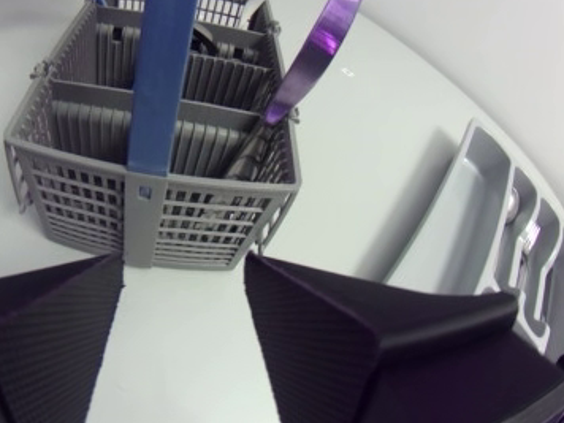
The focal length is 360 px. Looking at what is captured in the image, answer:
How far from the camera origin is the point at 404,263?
287 mm

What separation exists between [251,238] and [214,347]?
0.082 meters

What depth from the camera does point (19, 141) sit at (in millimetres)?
153

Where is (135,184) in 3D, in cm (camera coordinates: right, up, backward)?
(-7.5, 1.3, -17.4)

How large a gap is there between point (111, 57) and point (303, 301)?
29.1cm

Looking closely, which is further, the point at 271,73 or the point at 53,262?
the point at 271,73

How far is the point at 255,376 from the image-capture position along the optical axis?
0.776ft

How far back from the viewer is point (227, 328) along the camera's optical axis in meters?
0.247

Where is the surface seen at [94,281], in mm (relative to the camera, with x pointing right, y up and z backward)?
(-47, -19, -82)

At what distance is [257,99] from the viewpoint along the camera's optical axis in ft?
0.925

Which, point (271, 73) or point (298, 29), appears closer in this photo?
point (271, 73)

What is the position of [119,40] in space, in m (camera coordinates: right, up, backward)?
(-0.136, 0.149, -0.263)

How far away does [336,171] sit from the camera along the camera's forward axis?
0.372 metres

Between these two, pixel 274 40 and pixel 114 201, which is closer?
pixel 114 201

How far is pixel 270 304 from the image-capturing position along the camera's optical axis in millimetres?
99

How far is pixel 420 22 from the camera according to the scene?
2.065 feet

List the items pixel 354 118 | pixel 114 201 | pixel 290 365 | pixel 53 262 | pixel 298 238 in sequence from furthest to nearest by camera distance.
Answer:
pixel 354 118
pixel 298 238
pixel 53 262
pixel 114 201
pixel 290 365

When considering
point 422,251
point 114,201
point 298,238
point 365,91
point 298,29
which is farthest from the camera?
point 298,29

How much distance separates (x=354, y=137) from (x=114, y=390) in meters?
0.354

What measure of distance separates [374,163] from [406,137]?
0.094 m

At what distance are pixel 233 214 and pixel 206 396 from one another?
0.125 meters

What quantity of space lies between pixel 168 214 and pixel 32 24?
1.211 feet

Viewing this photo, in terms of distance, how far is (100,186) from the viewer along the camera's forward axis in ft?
0.591
